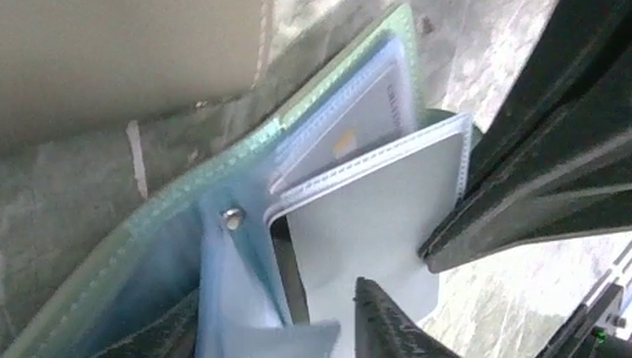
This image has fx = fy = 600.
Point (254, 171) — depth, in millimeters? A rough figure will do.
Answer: 142
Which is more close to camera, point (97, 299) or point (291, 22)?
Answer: point (97, 299)
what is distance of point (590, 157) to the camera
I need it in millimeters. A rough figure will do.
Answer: 139
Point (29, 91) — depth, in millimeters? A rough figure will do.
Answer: 94
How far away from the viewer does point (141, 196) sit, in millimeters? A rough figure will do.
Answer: 132
